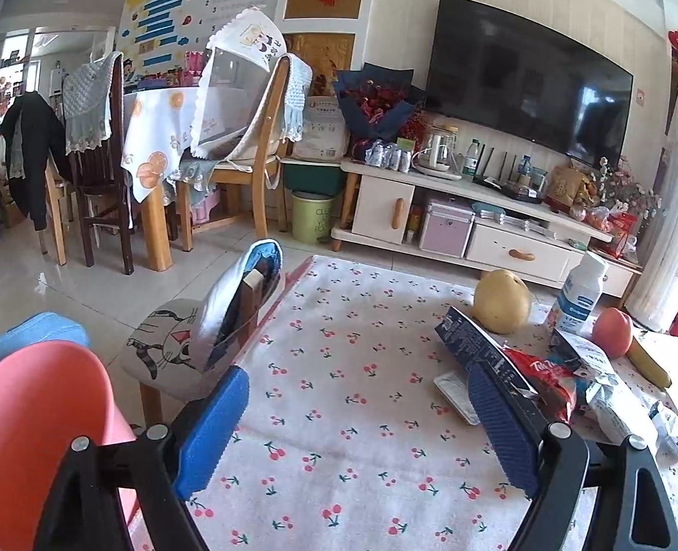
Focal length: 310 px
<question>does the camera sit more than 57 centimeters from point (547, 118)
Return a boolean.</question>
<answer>True</answer>
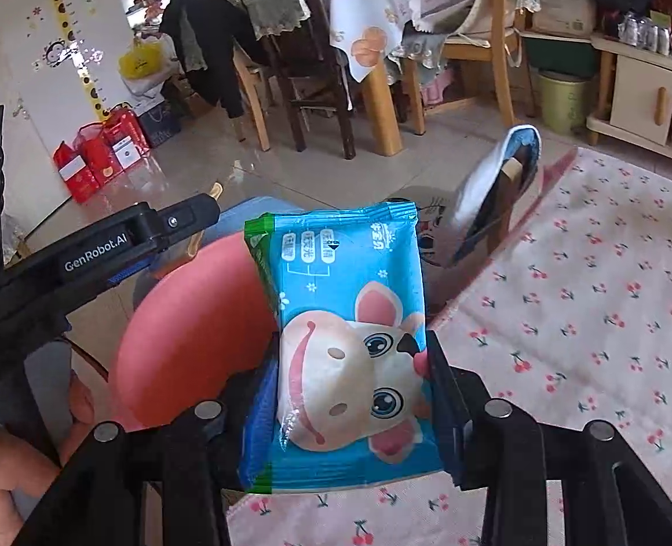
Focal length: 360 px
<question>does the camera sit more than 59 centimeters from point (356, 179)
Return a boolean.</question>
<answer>True</answer>
